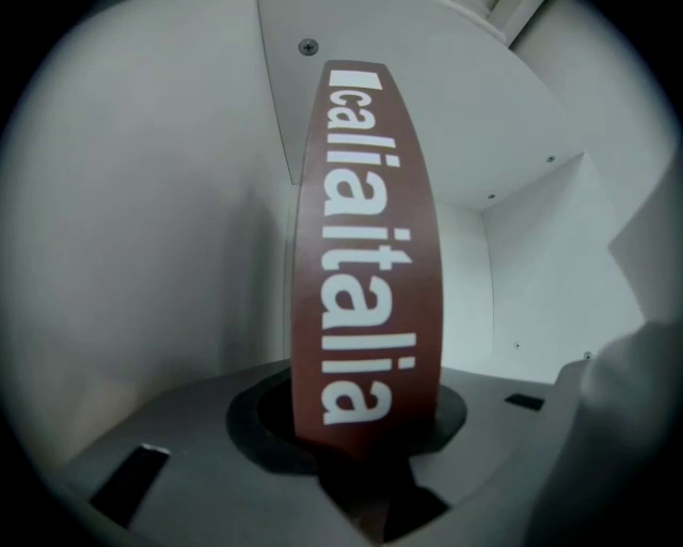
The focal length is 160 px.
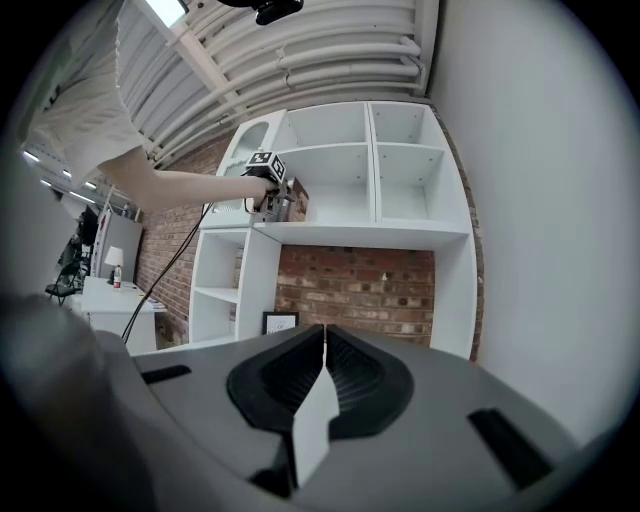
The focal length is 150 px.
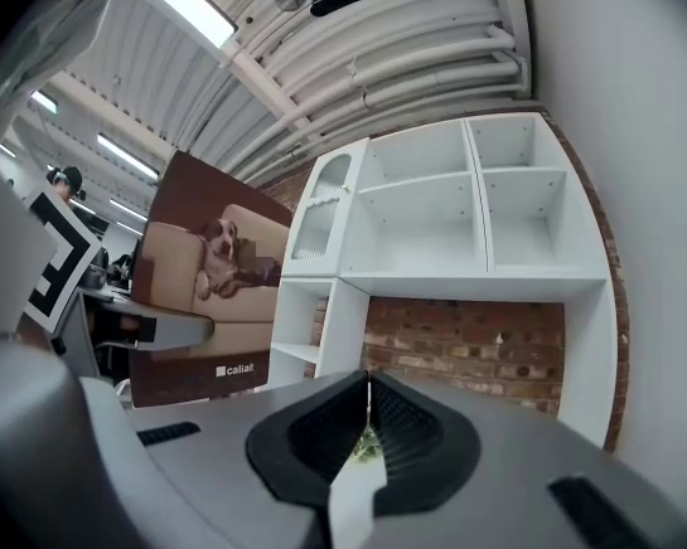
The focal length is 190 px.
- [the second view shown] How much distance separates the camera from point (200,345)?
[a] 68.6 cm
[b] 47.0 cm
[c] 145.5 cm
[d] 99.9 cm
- b
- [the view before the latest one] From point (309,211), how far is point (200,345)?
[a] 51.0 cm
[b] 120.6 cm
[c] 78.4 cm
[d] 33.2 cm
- c
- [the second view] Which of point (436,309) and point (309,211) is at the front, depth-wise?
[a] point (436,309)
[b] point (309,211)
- a
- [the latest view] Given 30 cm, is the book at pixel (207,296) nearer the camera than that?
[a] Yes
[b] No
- a
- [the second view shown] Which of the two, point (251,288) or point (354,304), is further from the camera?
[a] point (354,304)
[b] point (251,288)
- a
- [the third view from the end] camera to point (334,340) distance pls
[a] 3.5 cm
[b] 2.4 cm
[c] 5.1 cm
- c
